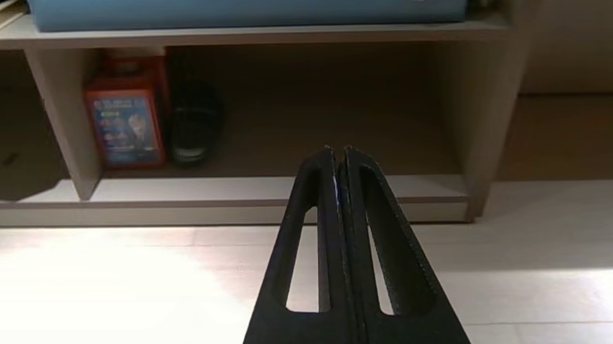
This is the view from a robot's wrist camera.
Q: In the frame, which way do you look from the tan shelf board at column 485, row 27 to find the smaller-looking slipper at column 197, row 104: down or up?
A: down
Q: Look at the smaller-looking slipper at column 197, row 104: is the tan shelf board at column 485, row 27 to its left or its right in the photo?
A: right
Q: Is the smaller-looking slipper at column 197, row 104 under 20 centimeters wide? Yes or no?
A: yes
